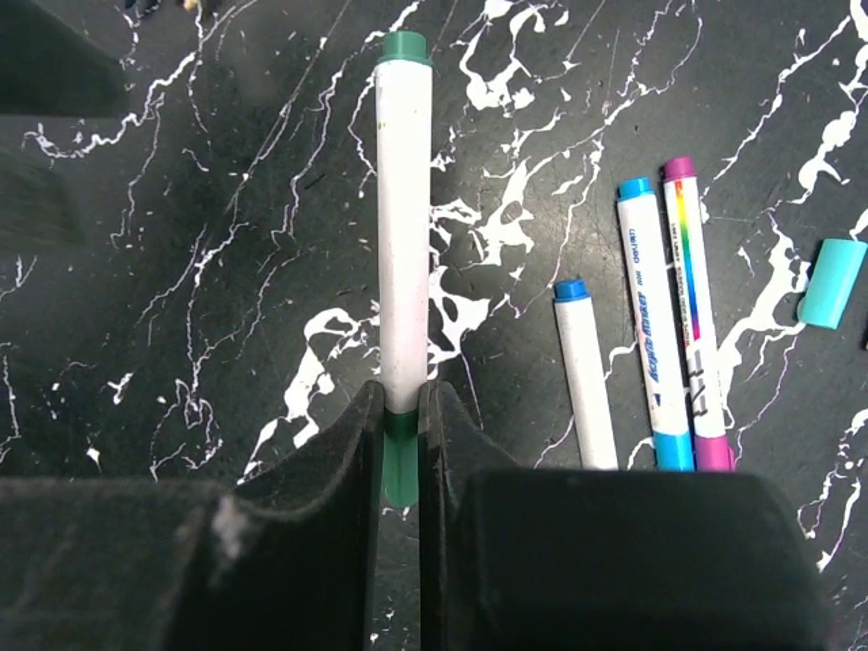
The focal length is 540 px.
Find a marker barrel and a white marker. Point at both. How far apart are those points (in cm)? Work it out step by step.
Marker barrel: pixel (682, 193), depth: about 18.2 cm
White marker: pixel (577, 326), depth: about 19.2 cm
Difference in the image plane: about 5.7 cm
Depth difference = 19.2 - 18.2 = 1.0 cm
Total distance = sqrt(difference in the image plane^2 + depth difference^2) = sqrt(5.7^2 + 1.0^2) = 5.8 cm
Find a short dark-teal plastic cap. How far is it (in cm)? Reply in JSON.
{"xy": [402, 46], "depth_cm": 11.8}
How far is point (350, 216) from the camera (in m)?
0.207
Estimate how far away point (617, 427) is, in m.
0.204
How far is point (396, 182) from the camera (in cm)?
12.5
